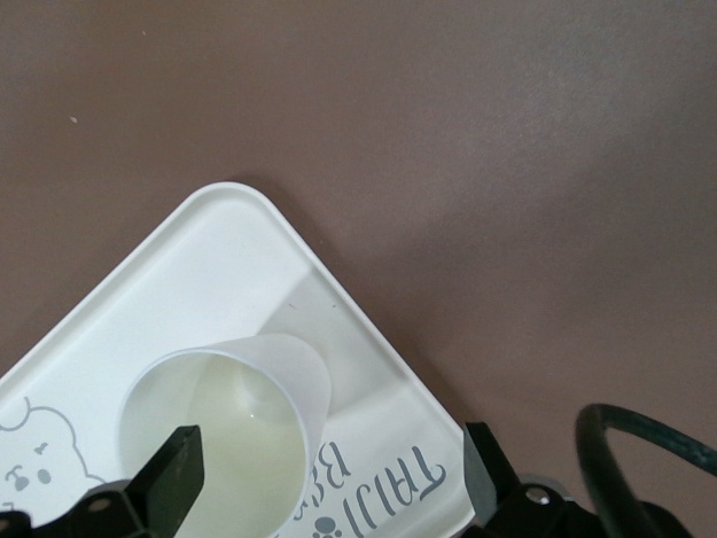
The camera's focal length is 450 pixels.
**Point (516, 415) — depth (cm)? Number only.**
22.8

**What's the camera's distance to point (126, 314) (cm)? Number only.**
25.4

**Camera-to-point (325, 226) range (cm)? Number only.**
23.8

